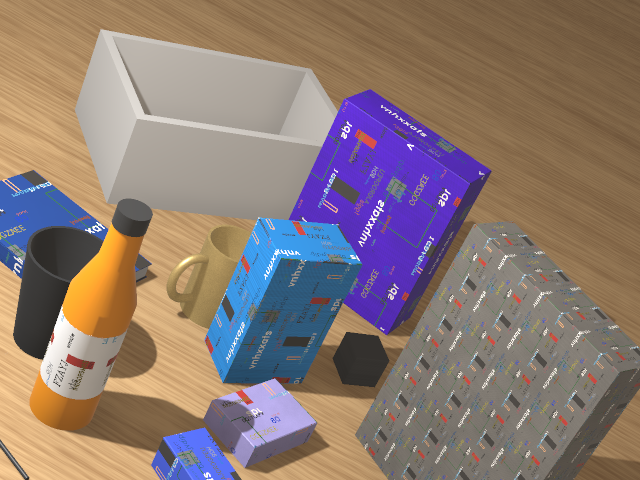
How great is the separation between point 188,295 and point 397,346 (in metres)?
0.268

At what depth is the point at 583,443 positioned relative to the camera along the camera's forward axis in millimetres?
1017

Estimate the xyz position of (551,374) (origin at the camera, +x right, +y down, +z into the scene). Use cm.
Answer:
(19.9, 11.6, 100.9)

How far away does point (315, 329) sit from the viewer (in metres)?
1.195

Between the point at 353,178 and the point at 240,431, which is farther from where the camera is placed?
the point at 353,178

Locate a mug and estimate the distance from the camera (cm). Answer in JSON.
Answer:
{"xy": [208, 273], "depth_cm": 122.6}

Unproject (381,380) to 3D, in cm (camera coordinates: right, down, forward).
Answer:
(6.8, 15.6, 130.3)

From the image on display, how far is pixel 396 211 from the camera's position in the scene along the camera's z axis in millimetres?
1320

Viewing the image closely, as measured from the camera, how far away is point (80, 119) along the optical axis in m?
1.488

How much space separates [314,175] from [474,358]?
0.372 metres

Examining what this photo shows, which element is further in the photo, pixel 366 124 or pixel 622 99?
pixel 622 99

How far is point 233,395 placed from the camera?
1142mm

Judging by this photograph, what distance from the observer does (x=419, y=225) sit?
1.310m

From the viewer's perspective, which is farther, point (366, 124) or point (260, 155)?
point (260, 155)

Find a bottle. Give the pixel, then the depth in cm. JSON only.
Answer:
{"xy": [91, 325], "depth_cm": 99.3}

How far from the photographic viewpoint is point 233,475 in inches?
41.02

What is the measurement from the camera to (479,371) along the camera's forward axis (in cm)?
107.2

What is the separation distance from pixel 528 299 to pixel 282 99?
26.31 inches

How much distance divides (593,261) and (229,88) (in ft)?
1.977
